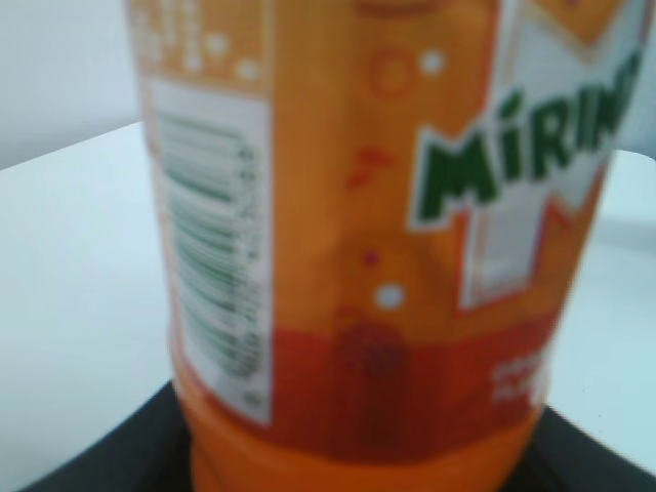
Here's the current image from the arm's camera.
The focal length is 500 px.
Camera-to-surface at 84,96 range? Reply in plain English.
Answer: Depth: 513 mm.
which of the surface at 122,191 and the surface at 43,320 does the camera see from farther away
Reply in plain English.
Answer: It would be the surface at 122,191.
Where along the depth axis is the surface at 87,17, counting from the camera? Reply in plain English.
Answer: Its depth is about 492 mm.
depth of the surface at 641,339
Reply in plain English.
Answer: Roughly 226 mm.
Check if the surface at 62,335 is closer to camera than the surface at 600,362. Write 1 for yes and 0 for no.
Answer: 0
